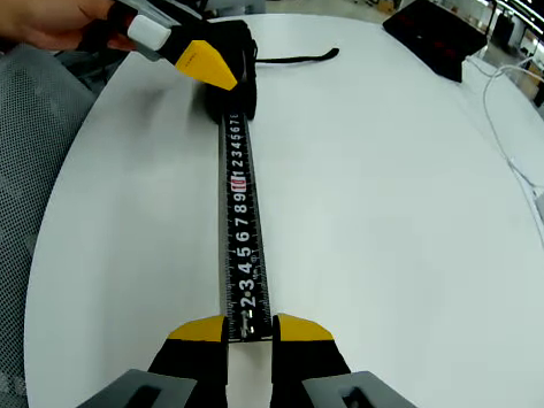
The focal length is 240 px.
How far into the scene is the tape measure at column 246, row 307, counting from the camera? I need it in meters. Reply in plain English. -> The tape measure at column 246, row 307 is at a depth of 0.115 meters.
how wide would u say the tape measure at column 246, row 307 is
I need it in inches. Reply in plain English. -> The width across the tape measure at column 246, row 307 works out to 0.9 inches.
